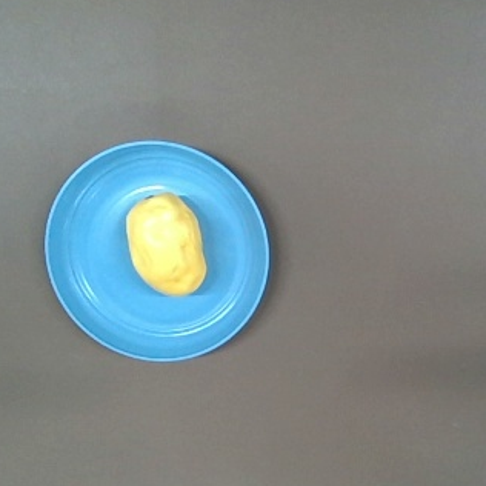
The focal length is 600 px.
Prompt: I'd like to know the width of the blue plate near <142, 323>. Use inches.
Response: roughly 7.8 in

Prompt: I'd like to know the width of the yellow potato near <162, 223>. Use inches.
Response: roughly 2.4 in

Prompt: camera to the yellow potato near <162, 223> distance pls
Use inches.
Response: Estimated at 19.4 in.

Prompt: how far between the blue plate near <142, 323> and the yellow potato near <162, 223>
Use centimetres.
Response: ~11.2 cm

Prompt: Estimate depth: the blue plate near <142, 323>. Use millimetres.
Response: Looks like 558 mm.

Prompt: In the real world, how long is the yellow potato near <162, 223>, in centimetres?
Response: close to 8.7 cm

